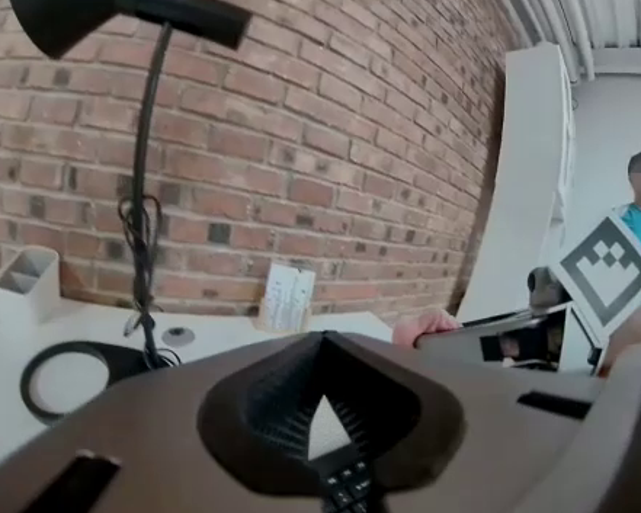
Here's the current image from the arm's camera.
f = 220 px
### Q: distance between point (452, 192) and point (188, 144)? Report lengths in cm. Number only.
81.5

### Q: distance between point (297, 318) and point (401, 237)? Report lengths in cm. Number only.
39.9

### Q: distance between point (361, 208) and point (351, 98)? Report lengths in cm. Number only.
26.9

### camera to point (188, 144) distance pls
Report lengths in cm. Number only.
32.1

### So how far away from us is point (390, 271) in this picture? Report lengths in cm. Number only.
66.3

### Guess how far point (351, 98) is from the lens. Report lengths in cm. Number only.
42.1

